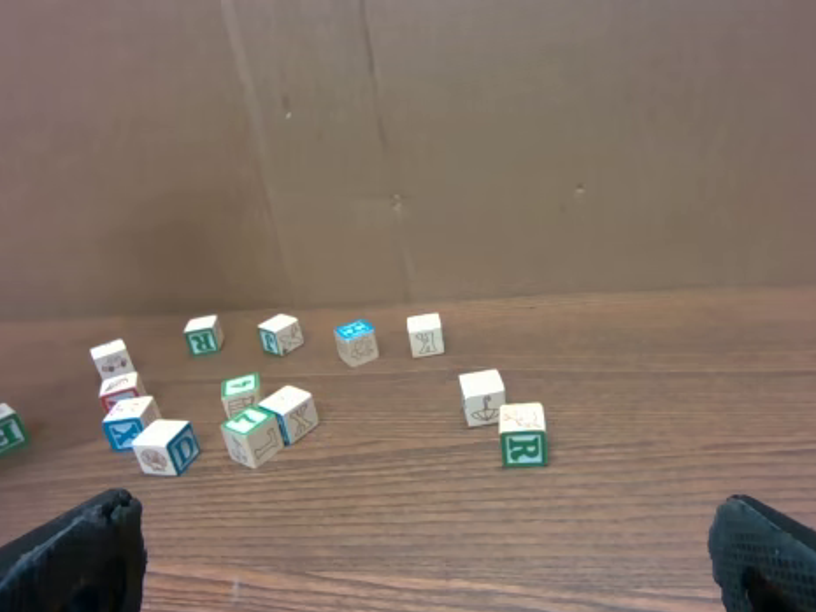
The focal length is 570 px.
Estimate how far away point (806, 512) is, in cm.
31.3
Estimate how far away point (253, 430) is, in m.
0.410
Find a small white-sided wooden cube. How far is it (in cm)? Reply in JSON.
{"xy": [483, 386], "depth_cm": 41.9}
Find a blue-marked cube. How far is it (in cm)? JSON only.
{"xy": [132, 414], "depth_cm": 45.1}
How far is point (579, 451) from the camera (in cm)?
38.5
